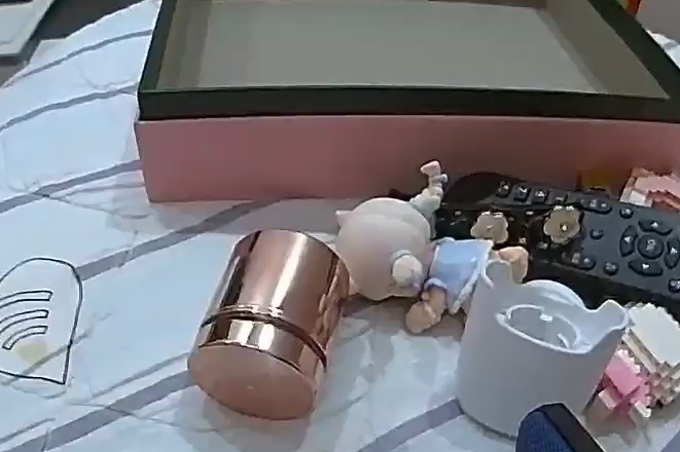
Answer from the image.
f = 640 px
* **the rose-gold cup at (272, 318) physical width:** 4.1 centimetres
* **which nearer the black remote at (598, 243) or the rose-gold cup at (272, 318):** The rose-gold cup
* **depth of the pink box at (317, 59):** 38.1 centimetres
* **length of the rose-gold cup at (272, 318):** 6.6 centimetres
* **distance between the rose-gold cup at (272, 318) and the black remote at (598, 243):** 14.2 centimetres
